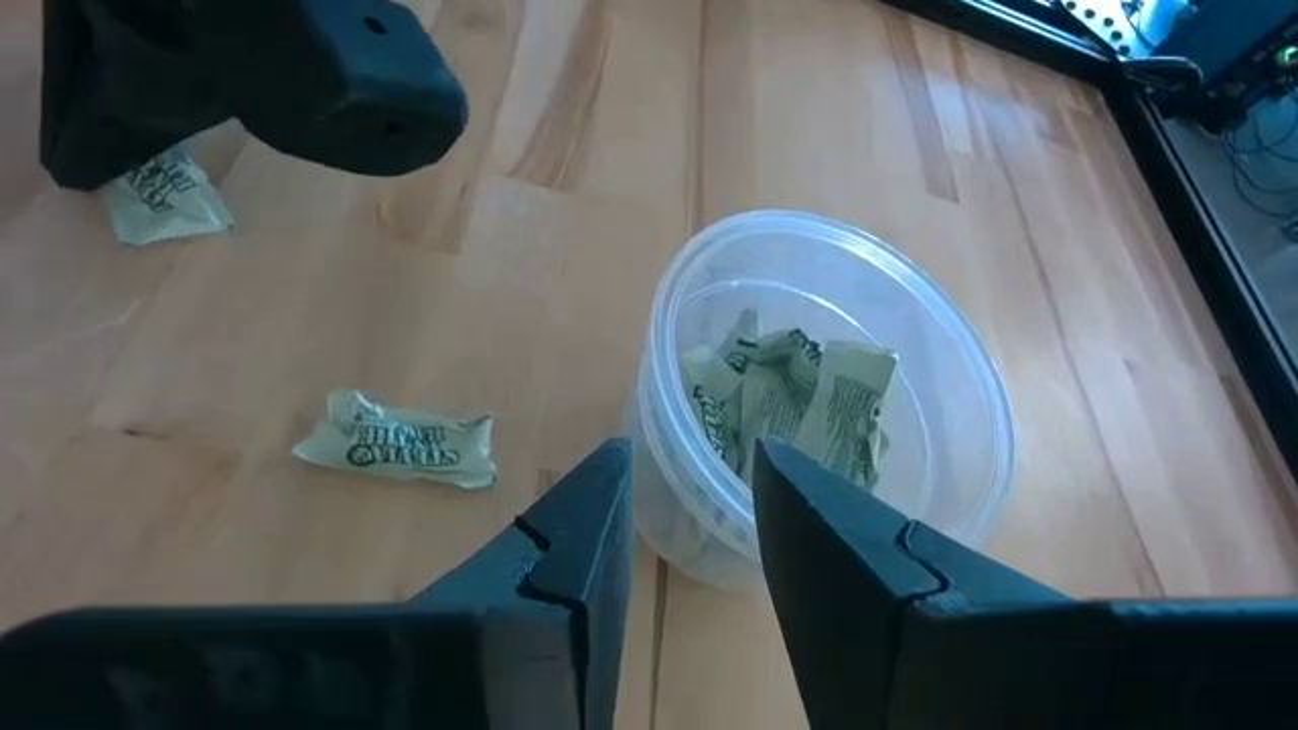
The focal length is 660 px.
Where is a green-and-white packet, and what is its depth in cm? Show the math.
Position in the image: (372, 439)
Edge pixels: (318, 424), (489, 455)
Span in the image = sqrt((489 - 318)**2 + (455 - 424)**2) = 174 px
Physical span ~ 5.3 cm
Depth = focal length * physical span / span in the image = 660 * 5.3 / 174 = 20.1 cm
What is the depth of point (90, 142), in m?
0.202
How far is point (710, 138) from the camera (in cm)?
33.9
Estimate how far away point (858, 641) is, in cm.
6.7
